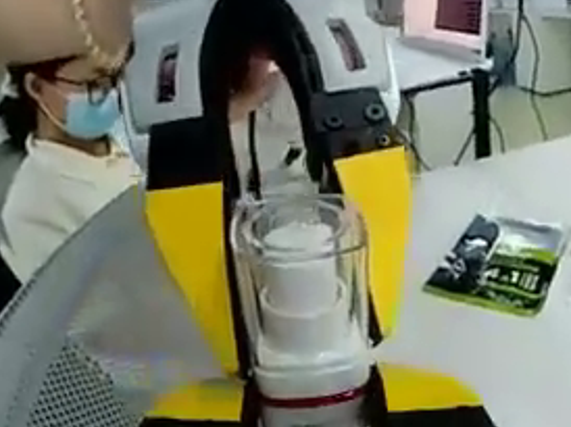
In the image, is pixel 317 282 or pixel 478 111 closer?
pixel 317 282

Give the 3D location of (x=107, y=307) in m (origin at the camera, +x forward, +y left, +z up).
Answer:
(0.268, 0.116, -0.062)

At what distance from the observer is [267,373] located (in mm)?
91

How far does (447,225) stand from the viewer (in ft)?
1.578

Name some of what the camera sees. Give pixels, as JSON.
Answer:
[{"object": "small clear-capped bottle", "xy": [301, 344]}]

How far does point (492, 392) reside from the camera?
0.881 feet

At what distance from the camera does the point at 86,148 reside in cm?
69.2

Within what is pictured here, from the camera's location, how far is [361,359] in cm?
9.3

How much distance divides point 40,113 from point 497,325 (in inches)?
27.68

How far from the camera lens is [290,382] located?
3.53 inches

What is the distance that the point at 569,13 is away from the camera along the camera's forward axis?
8.462ft

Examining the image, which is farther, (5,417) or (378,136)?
(5,417)

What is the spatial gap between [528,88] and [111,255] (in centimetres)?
382.0

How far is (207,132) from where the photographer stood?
117 millimetres

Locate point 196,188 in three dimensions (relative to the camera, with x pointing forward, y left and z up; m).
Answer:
(0.109, 0.022, 0.006)

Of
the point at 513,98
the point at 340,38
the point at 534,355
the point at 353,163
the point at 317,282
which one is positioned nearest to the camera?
the point at 317,282

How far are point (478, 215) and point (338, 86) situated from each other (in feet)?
1.358
